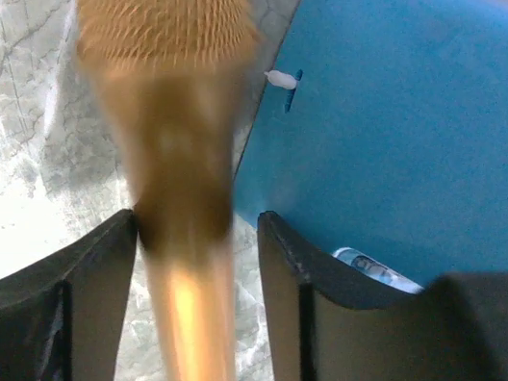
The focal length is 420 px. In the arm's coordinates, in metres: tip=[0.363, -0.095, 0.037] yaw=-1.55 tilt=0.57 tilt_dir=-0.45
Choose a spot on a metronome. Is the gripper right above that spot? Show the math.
Metronome: at (433, 119)
Where the gripper would land: (197, 217)
Offset right in the picture ≈ 0.054 m
Offset up in the picture ≈ 0.043 m
Picture right, in the arm's axes = (cos(yaw), sin(yaw)) = (cos(-1.55), sin(-1.55)) = (0.021, -1.000)
Picture up, in the arm's axes = (-sin(yaw), cos(yaw)) = (1.000, 0.021)
Move = offset right * picture right + offset up * picture up = 0.054 * (0.021, -1.000) + 0.043 * (1.000, 0.021) = (0.044, -0.053) m
New position = tip + move = (0.363, -0.095) + (0.044, -0.053) = (0.407, -0.148) m
Length of the move = sqrt(0.044^2 + (-0.053)^2) = 0.069 m
Lined up (within 0.02 m)? 0.069 >= 0.02, so no
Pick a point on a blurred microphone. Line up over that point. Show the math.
Blurred microphone: at (168, 23)
Where the gripper would land: (197, 217)
Offset right in the picture ≈ -0.009 m
Offset up in the picture ≈ 0.066 m
Picture right, in the arm's axes = (cos(yaw), sin(yaw)) = (cos(-1.55), sin(-1.55)) = (0.021, -1.000)
Picture up, in the arm's axes = (-sin(yaw), cos(yaw)) = (1.000, 0.021)
Move = offset right * picture right + offset up * picture up = -0.009 * (0.021, -1.000) + 0.066 * (1.000, 0.021) = (0.066, 0.010) m
New position = tip + move = (0.363, -0.095) + (0.066, 0.010) = (0.429, -0.085) m
Length of the move = sqrt(0.066^2 + 0.010^2) = 0.067 m
Lined up before moving (within 0.02 m)? 0.067 >= 0.02, so no
